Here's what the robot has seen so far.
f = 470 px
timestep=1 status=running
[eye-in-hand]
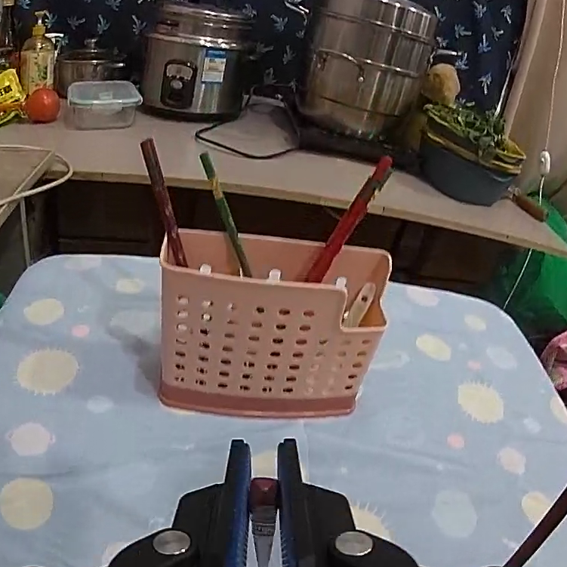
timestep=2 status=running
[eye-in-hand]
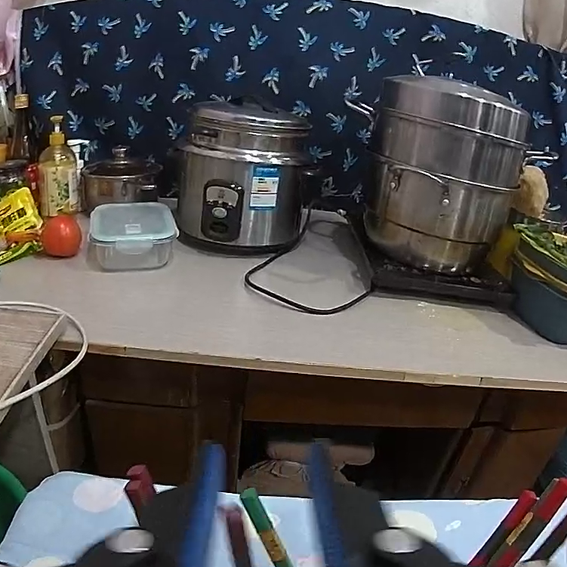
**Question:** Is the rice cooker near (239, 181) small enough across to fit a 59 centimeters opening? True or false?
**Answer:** true

